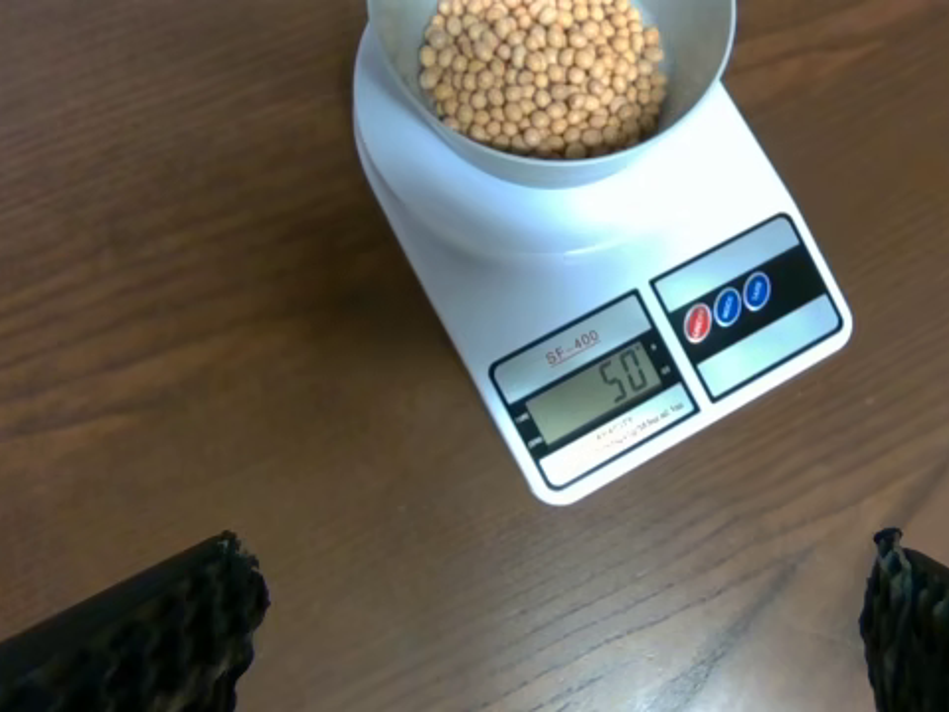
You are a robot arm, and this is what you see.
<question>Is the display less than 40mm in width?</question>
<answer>yes</answer>
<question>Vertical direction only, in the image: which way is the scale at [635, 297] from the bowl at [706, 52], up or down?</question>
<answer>down</answer>
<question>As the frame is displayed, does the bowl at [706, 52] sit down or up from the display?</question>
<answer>up</answer>
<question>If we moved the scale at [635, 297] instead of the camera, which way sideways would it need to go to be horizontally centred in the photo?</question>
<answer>left</answer>
